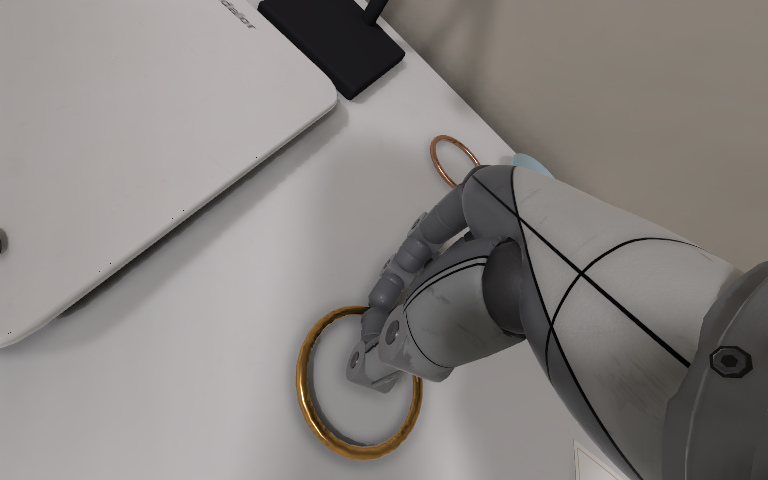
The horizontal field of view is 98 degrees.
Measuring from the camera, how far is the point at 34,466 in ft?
0.311

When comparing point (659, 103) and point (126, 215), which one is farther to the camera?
point (659, 103)

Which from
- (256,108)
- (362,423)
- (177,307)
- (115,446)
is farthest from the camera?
(256,108)

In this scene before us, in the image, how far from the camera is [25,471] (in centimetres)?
9.4

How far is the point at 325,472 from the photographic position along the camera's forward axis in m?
0.135

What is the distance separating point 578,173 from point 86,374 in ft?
1.548

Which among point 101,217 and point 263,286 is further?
point 263,286

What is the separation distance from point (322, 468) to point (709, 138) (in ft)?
1.507

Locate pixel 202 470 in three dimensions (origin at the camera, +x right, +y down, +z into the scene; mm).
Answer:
(-62, 79, 115)

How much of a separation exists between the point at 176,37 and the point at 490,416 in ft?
0.877

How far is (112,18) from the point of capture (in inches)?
6.08

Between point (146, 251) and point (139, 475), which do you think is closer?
point (139, 475)

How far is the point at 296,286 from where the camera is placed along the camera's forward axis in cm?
16.5

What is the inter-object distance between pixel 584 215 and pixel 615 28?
0.358 meters

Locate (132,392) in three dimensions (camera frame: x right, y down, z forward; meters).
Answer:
(-0.085, 0.052, 0.114)

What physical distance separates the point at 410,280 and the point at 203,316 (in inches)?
3.89

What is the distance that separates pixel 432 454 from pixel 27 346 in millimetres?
165

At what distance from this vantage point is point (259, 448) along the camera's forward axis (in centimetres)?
12.6

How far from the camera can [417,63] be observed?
365mm

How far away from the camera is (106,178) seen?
122mm

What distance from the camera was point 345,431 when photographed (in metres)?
0.147

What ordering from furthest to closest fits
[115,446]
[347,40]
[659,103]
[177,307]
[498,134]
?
[498,134] > [659,103] > [347,40] > [177,307] > [115,446]

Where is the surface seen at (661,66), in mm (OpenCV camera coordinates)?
(267, -167, 323)
